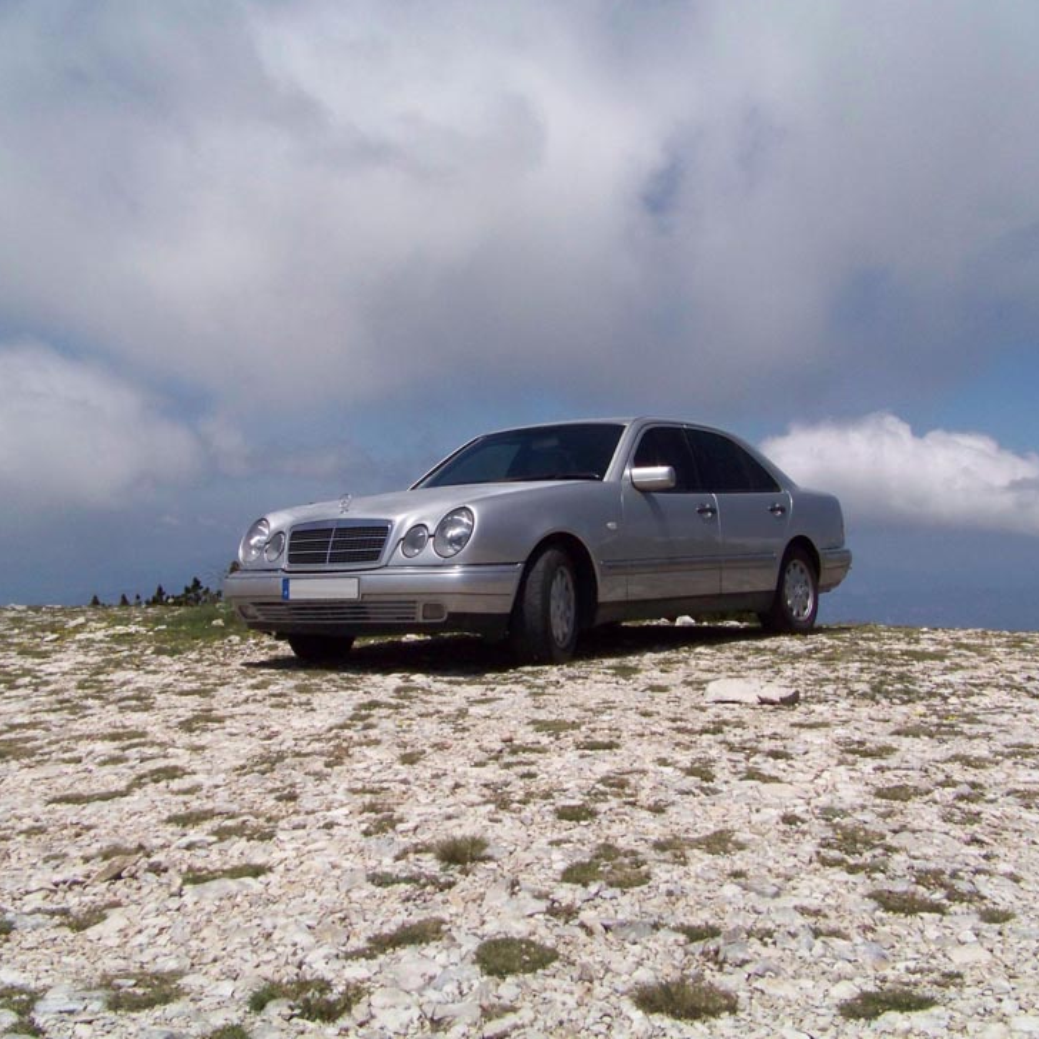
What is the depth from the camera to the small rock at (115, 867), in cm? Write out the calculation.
Edges: (94, 875), (143, 857)
Actual size across the view ≈ 15.8 cm
Size in pixels = √((143 - 94)² + (875 - 857)²) = 52 px
Focal length ≈ 1270 px
Distance = focal length · actual size / size in pixels = 1270 · 15.8 / 52 = 385.9 cm
